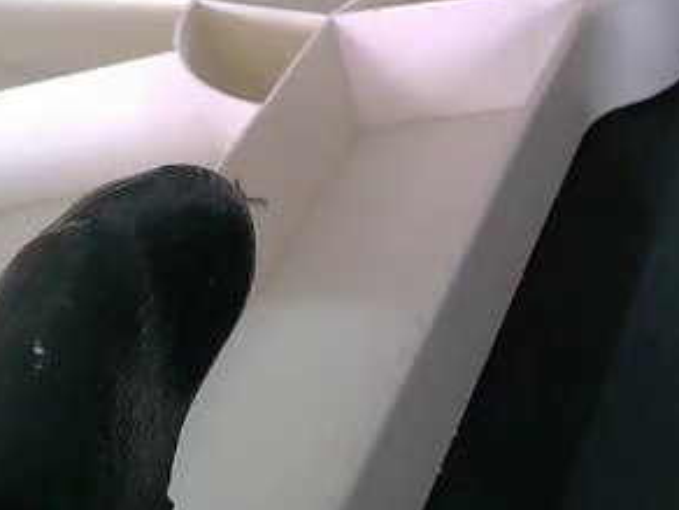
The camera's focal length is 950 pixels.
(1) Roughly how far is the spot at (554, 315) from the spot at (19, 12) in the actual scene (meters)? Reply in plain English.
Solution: The straight-line distance between the spot at (554, 315) and the spot at (19, 12) is 0.181 meters.
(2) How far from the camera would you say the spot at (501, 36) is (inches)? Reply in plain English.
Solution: The estimated depth of the spot at (501, 36) from the camera is 8.9 inches.
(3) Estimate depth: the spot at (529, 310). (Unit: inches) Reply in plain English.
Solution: The spot at (529, 310) lies at roughly 8.5 inches from the camera.
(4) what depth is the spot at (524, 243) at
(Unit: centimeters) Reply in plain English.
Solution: In this image, the depth of the spot at (524, 243) is roughly 21.9 centimeters.
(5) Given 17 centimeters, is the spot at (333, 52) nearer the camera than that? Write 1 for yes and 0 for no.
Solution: 0
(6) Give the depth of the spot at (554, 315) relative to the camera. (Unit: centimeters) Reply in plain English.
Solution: The spot at (554, 315) lies at roughly 21.4 centimeters from the camera.
